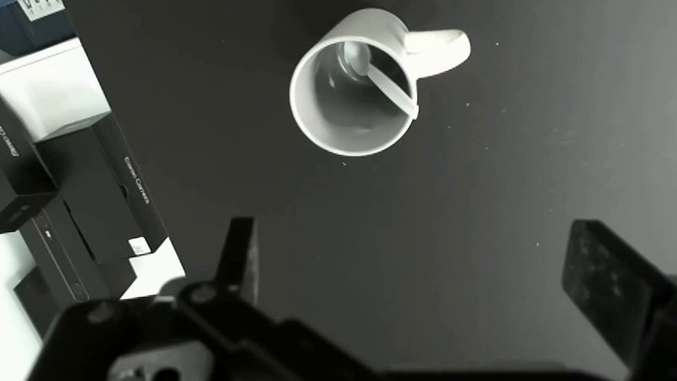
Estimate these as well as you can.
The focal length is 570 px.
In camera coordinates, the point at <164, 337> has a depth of 11.0 centimeters.
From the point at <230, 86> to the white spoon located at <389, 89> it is 19.0 centimeters.
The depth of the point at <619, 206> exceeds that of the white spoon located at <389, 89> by 12.8 centimeters.
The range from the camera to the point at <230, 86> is 53.0 centimeters.
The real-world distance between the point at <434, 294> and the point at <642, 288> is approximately 48.6 centimeters.
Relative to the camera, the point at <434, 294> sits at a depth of 60.8 centimeters.
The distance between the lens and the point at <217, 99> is 53.8 centimeters.
